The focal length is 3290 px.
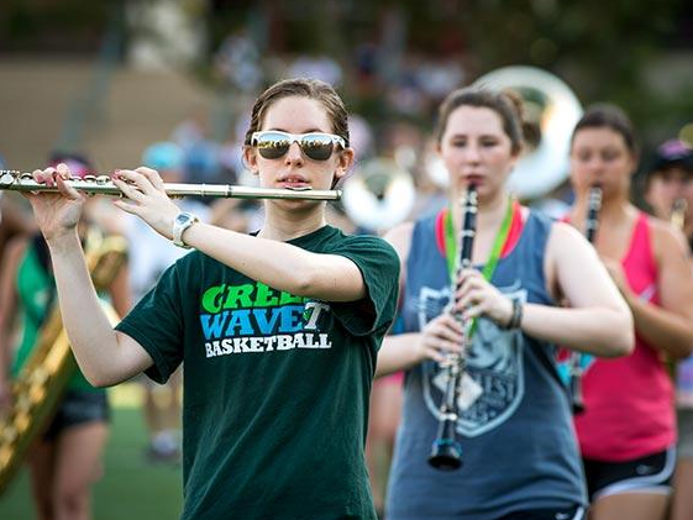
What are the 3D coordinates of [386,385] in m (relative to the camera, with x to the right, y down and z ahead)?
(0.27, 0.87, 22.81)

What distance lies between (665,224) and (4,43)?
4335 centimetres

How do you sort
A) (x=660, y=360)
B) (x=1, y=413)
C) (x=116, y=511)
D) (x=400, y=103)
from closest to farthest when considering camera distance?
1. (x=660, y=360)
2. (x=1, y=413)
3. (x=116, y=511)
4. (x=400, y=103)

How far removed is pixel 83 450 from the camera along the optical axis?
54.5 feet

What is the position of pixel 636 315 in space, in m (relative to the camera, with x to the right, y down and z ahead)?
(1.09, 0.21, 12.29)

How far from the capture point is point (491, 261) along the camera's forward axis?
434 inches

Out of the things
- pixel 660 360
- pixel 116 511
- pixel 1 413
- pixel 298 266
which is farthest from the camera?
pixel 116 511

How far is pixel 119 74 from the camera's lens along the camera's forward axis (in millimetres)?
54451

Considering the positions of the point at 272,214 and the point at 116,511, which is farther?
the point at 116,511

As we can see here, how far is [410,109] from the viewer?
45830mm

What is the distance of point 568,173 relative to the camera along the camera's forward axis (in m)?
15.2

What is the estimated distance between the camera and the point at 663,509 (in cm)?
1257

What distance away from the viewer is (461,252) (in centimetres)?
1083

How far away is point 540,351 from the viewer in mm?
10876

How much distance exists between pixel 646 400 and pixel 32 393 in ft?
16.0

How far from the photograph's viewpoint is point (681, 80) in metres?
51.6

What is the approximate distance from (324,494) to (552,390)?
112 inches

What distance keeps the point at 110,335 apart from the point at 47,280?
933 cm

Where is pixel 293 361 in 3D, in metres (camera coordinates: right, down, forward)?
(-0.13, 0.25, 8.11)

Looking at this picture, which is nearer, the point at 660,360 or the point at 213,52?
the point at 660,360

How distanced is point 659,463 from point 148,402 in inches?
657

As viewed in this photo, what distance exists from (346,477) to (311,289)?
0.55 meters

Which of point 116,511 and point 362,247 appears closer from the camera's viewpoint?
point 362,247
